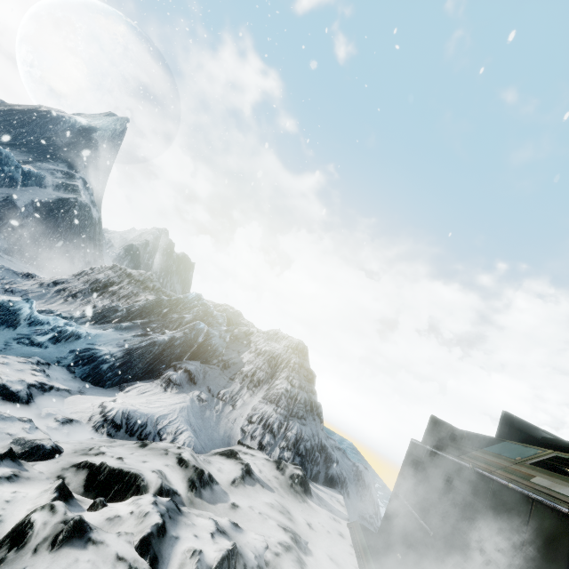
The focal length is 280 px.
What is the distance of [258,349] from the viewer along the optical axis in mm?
15406

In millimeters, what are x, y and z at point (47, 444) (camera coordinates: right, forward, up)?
(-4541, 5453, -3076)

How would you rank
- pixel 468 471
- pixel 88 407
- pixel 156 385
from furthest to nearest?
pixel 156 385, pixel 88 407, pixel 468 471

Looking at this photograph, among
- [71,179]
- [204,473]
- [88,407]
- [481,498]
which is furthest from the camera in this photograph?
[71,179]

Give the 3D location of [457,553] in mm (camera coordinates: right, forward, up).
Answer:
(2825, 4648, -4394)

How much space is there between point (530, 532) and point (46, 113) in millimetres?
71412

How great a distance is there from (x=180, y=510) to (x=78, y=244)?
42358 millimetres

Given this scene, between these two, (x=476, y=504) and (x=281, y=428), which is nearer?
(x=476, y=504)

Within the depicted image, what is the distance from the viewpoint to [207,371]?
12945 millimetres

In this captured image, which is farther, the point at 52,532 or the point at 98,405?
the point at 98,405

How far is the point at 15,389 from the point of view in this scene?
6832 millimetres

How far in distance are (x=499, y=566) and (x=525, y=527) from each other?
0.68m

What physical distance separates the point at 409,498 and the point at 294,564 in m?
3.75

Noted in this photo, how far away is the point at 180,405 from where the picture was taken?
33.0ft

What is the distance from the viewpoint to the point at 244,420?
11219 mm

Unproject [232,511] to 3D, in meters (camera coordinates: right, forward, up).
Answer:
(-1.04, 5.67, -4.53)

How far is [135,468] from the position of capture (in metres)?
5.26

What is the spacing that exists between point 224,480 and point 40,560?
417 cm

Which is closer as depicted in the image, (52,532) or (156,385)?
(52,532)

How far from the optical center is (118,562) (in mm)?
3207

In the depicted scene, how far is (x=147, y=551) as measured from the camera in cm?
346

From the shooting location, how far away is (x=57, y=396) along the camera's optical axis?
26.4ft

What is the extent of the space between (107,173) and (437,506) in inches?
2871
